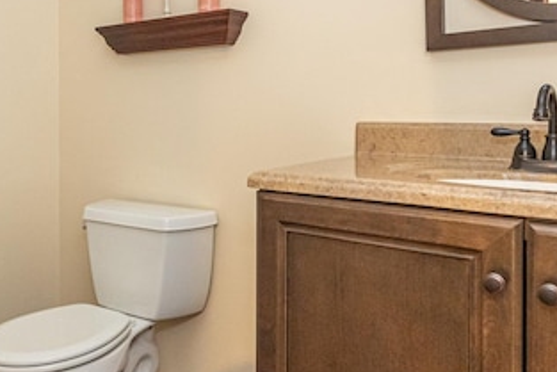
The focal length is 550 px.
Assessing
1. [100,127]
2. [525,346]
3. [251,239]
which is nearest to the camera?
[525,346]

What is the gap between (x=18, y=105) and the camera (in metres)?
2.11

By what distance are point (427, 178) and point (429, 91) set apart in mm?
390

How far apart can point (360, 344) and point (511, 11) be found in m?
0.86

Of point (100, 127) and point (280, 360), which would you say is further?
point (100, 127)

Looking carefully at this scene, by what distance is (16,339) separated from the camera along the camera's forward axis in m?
1.48

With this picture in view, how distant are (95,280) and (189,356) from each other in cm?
44

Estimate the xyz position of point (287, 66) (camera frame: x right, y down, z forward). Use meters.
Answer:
(0.02, -0.37, 1.67)

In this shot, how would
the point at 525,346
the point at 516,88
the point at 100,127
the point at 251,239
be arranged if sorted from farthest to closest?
the point at 100,127 → the point at 251,239 → the point at 516,88 → the point at 525,346

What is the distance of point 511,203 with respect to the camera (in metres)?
0.92

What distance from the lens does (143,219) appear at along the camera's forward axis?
1.73 metres

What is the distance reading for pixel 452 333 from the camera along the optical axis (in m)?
0.99

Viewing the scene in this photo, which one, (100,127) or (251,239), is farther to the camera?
(100,127)

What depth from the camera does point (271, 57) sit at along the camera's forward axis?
170 centimetres

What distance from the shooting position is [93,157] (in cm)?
218

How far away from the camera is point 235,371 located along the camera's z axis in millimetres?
1868

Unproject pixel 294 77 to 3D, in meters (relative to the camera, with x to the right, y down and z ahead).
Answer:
(0.04, -0.33, 1.66)

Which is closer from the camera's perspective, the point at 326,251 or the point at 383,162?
the point at 326,251

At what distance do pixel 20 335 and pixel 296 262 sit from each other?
885mm

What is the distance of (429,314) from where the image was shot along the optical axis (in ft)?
3.32

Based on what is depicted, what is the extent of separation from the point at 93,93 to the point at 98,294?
0.82 metres

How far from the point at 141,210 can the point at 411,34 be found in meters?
1.01

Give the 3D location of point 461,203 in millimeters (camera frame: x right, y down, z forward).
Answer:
(300, 26, 956)
